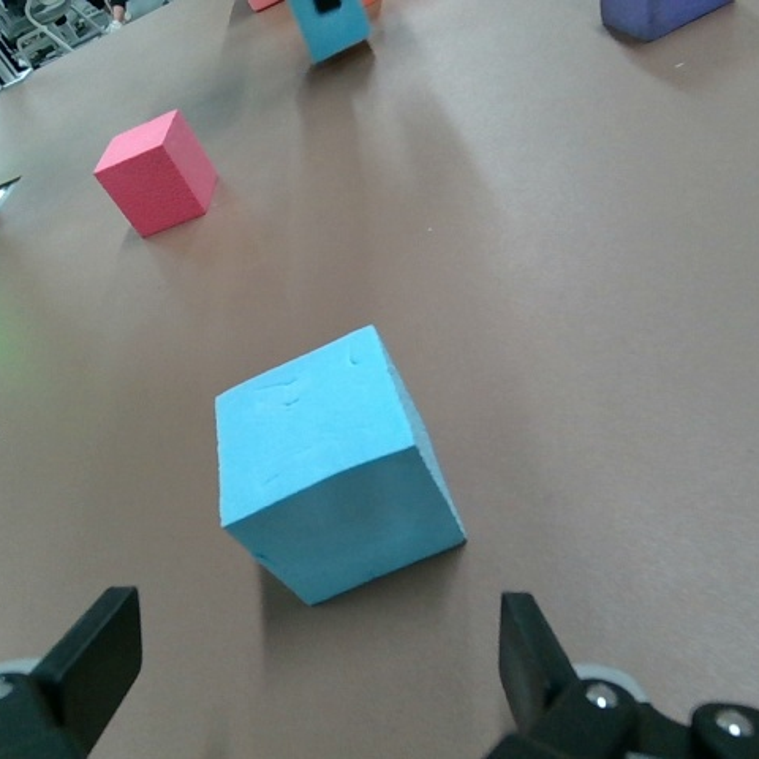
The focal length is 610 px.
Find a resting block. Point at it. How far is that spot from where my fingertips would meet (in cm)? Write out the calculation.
Where the fingertips would meet: at (325, 604), depth ≈ 16.4 cm
Resting block: at (336, 498), depth ≈ 18.3 cm
Ahead = object depth - fingertip depth = 18.3 - 16.4 = 1.9 cm
Right of the fingertips ≈ 0.2 cm
Down from the fingertips ≈ -2.5 cm
Total distance = sqrt(ahead^2 + right^2 + down^2) = sqrt(1.9^2 + 0.2^2 + (-2.5)^2) = 3.1 cm
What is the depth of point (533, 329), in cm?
26.8
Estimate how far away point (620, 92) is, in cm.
36.8
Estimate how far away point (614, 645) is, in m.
0.176
